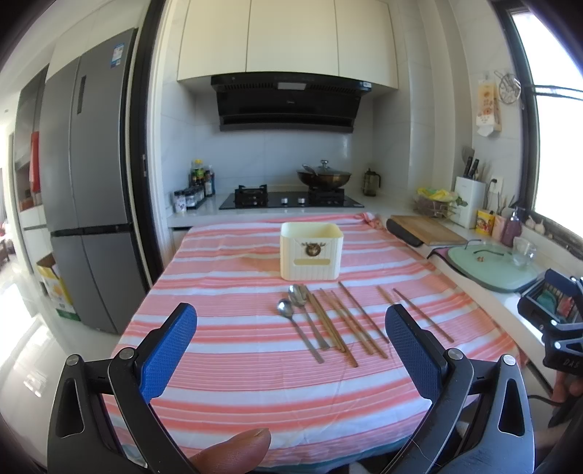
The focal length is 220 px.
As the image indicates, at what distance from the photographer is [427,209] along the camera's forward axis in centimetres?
100.5

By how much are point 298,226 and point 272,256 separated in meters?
0.139

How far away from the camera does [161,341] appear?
2.89 inches

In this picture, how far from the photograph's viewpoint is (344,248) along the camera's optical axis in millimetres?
785

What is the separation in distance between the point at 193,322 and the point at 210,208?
109.2 cm

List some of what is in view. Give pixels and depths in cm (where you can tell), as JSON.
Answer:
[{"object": "cream utensil holder", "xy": [311, 251], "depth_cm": 56.3}, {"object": "wok", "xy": [321, 178], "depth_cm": 115.1}, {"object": "pink striped cloth", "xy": [226, 349], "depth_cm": 36.7}, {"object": "grey fridge", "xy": [83, 204]}]

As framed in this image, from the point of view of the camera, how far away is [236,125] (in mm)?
1268

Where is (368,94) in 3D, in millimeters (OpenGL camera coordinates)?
(539, 1007, -1241)

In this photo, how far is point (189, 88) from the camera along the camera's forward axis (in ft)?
3.375

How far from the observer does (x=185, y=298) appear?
0.502m

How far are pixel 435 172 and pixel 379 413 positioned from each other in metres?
1.277

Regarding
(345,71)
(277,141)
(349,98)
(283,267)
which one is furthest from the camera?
(277,141)

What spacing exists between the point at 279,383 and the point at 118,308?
1290mm

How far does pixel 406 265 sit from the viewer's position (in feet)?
2.149

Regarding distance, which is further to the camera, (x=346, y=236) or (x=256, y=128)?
(x=256, y=128)

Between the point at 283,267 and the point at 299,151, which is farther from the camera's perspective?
the point at 299,151

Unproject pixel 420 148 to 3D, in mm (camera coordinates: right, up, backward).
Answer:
(736, 521, -1034)

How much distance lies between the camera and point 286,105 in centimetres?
119.7
